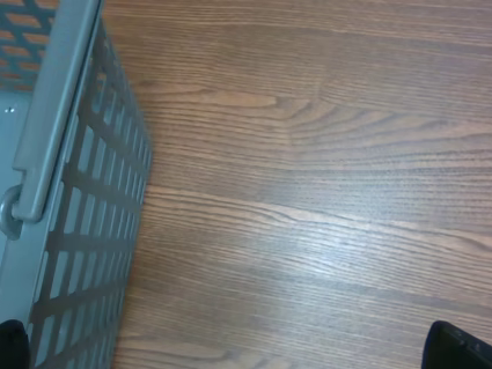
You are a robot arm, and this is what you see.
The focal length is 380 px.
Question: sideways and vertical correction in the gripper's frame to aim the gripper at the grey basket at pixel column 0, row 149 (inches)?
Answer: 10.2 in left / 2.3 in down.

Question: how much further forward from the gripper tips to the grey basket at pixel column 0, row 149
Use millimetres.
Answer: 357 mm.

